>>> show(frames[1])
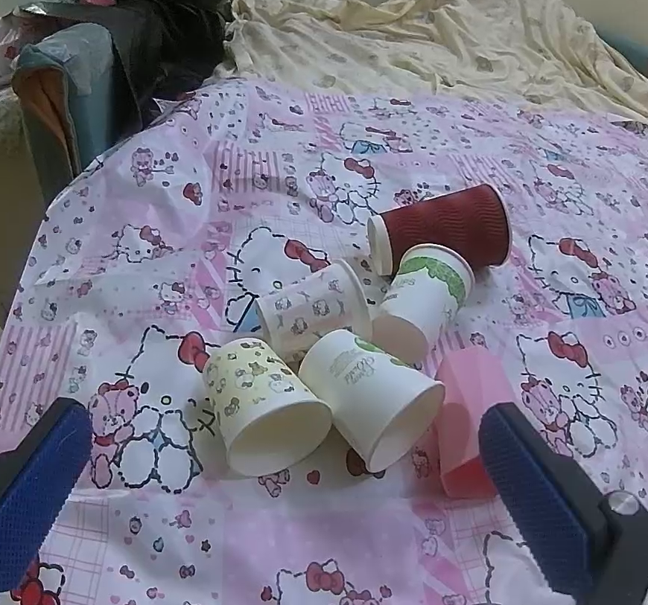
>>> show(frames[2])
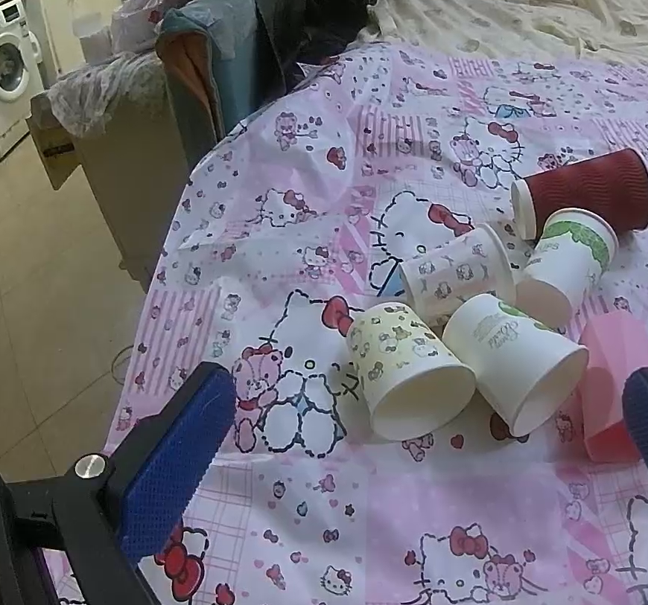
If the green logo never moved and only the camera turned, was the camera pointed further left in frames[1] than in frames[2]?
no

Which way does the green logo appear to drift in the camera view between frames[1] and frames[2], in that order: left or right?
right

